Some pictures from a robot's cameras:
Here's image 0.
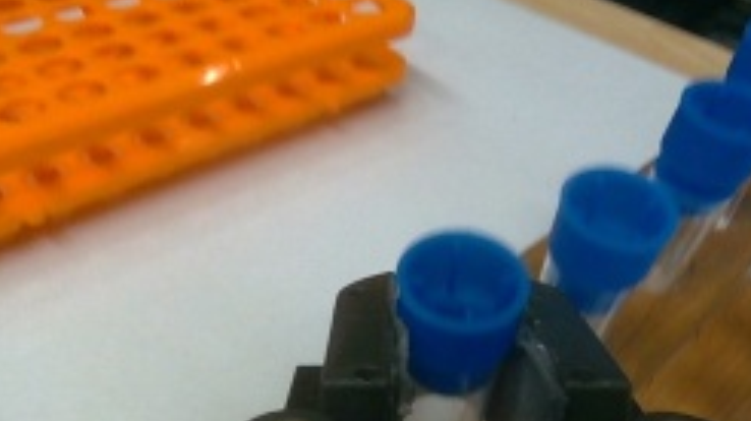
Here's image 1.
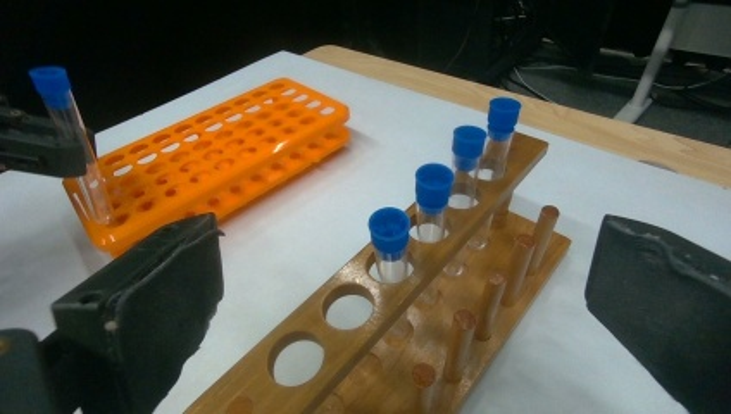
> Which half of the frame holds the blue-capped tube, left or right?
left
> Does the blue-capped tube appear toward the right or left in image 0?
right
